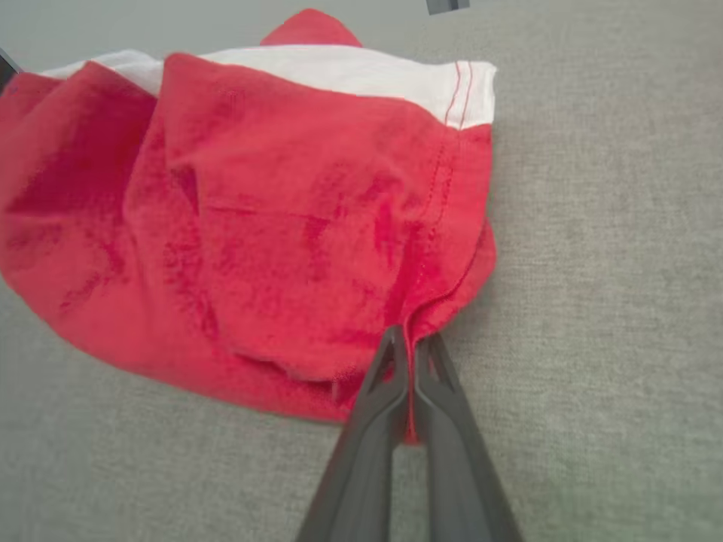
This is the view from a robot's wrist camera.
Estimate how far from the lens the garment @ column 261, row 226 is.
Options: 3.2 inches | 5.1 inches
5.1 inches
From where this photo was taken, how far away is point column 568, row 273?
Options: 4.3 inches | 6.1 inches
4.3 inches
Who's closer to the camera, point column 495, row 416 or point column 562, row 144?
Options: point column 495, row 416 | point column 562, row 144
point column 495, row 416
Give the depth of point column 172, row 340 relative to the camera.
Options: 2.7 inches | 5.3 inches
5.3 inches
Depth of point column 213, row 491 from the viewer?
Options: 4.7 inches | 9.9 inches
4.7 inches
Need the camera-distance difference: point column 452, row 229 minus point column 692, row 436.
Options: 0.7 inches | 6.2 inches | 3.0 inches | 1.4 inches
1.4 inches
